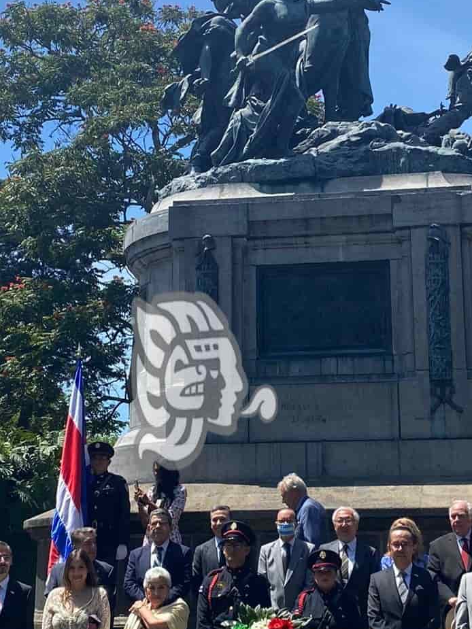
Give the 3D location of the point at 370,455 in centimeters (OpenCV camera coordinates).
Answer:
(145, 152, 1292)

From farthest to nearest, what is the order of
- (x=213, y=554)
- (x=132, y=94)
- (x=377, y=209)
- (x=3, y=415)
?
(x=132, y=94), (x=3, y=415), (x=377, y=209), (x=213, y=554)

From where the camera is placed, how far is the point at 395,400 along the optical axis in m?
13.1

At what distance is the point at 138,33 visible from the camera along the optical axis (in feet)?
119

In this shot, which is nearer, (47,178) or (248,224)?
(248,224)

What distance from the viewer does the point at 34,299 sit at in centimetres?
2987

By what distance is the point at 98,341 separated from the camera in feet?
98.0

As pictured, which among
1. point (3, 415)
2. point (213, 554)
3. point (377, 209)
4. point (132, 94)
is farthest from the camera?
point (132, 94)

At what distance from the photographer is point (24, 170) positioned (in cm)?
3333

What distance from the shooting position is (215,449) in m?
13.2

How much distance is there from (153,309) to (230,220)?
1.52 metres

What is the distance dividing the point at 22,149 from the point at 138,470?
24.5 meters

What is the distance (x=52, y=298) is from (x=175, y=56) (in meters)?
13.2

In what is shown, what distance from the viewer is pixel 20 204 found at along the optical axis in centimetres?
3208

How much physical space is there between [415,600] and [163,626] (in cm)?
169

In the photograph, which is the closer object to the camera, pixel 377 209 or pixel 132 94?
pixel 377 209

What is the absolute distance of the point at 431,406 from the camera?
13.0 m

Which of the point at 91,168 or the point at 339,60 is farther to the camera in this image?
the point at 91,168

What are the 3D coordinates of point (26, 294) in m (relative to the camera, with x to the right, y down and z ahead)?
(-5.20, -0.51, 30.02)

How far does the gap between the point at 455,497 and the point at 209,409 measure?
3.06 metres

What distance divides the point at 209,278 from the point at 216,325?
1.87 ft

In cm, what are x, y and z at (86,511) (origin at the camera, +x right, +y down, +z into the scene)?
(-129, 170, 1047)

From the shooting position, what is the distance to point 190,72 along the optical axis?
17.4 metres
